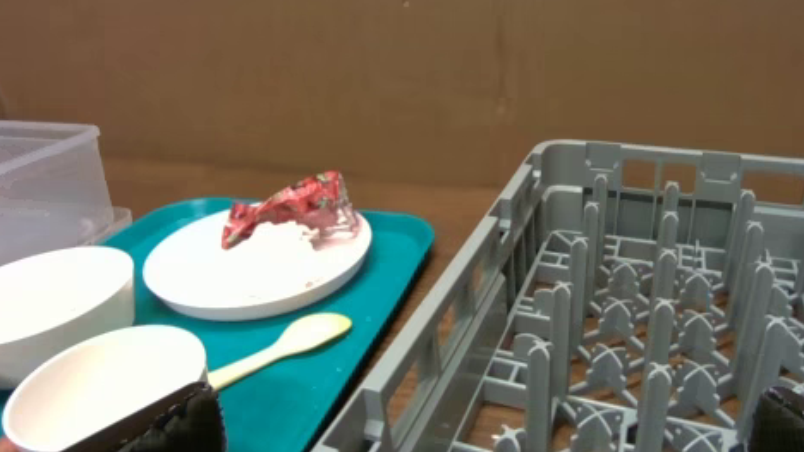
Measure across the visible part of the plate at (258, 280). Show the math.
True size ≈ 18.1 cm
Edge pixels: (145, 263), (358, 269)
Apparent size = √((358 − 145)² + (269 − 263)²) = 213 px
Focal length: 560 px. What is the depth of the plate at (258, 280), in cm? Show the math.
Distance from the camera = focal length × true size ÷ apparent size = 560 × 18.1 ÷ 213 = 47.6 cm
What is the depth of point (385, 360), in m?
0.23
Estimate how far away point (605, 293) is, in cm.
42.3
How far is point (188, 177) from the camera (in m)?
0.71
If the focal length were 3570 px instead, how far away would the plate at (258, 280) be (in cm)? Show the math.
Distance from the camera = focal length × true size ÷ apparent size = 3570 × 18.1 ÷ 213 = 303.4 cm
